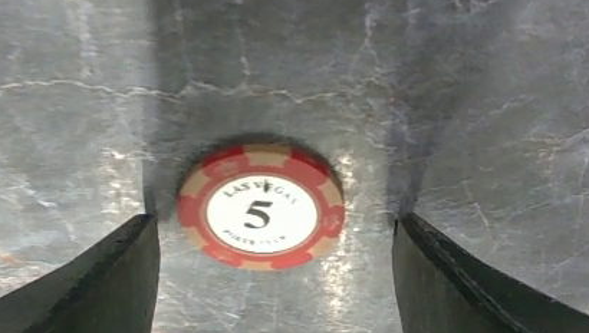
Depth comparison of the point at (89, 108) and the point at (221, 261): the farther is the point at (221, 261).
Checking the point at (71, 293) against the point at (38, 59), the farther from the camera turns out to be the point at (38, 59).
From the point at (89, 108) to the point at (221, 261) it is 5.2cm.
From the point at (38, 59) to the point at (408, 280) it is 9.1cm.
In this image, the depth of the point at (408, 280) is roughly 13.9cm.
Seen from the camera, the point at (506, 82) lies at a depth of 12.7cm.
